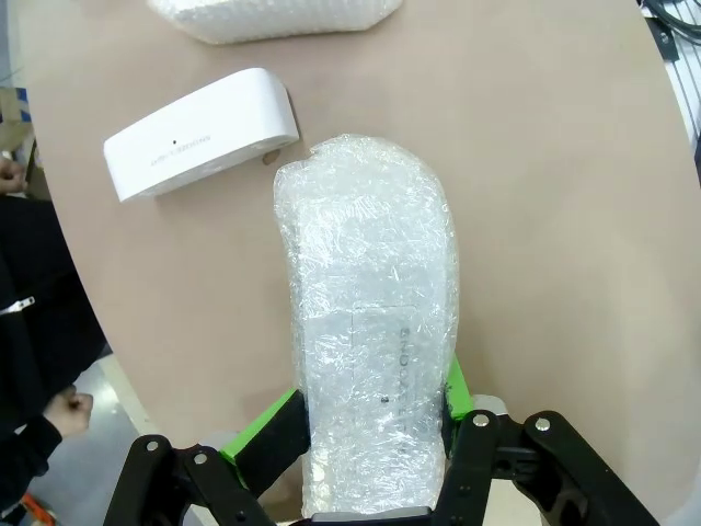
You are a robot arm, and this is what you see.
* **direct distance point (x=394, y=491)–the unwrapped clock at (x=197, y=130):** 22.4 centimeters.
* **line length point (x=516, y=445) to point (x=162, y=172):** 24.5 centimeters.
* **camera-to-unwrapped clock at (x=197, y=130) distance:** 22.6 centimeters.
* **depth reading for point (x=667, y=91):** 24.2 centimeters.
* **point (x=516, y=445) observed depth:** 9.1 centimeters.
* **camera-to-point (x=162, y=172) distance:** 23.5 centimeters.
